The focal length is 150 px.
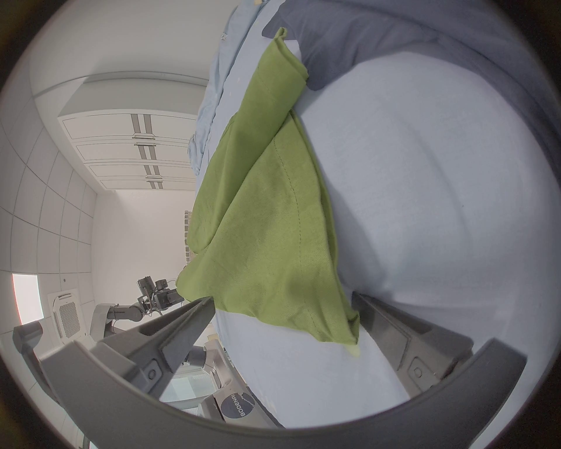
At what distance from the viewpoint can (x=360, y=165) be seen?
0.208 feet

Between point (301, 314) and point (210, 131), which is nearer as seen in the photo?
point (301, 314)

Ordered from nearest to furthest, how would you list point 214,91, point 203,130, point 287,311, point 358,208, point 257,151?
point 358,208
point 287,311
point 257,151
point 214,91
point 203,130

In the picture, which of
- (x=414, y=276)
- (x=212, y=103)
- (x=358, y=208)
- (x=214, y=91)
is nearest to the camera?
(x=414, y=276)

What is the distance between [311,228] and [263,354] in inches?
7.14

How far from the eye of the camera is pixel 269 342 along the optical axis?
0.139m

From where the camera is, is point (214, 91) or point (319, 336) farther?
point (214, 91)

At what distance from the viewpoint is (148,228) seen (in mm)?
1892

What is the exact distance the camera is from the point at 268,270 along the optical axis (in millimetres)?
113

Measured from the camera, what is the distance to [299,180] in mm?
93

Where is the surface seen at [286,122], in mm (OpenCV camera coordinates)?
(5, -78, 102)

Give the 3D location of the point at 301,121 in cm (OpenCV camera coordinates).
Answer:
(1.6, -7.4, 9.5)

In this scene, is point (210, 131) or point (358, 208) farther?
point (210, 131)

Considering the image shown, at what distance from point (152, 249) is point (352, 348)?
8.910ft

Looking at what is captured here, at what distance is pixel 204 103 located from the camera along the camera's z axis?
52.6 centimetres

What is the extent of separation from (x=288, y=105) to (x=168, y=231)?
267.0 cm

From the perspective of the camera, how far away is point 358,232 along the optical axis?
65mm

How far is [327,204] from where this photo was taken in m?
0.077

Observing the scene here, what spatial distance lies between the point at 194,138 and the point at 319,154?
130.7 cm

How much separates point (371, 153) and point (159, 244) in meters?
2.723

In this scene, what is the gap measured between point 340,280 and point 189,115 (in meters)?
1.534

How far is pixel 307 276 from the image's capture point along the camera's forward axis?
0.083 m

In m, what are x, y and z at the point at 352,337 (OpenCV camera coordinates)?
(0.037, 0.056, 0.060)
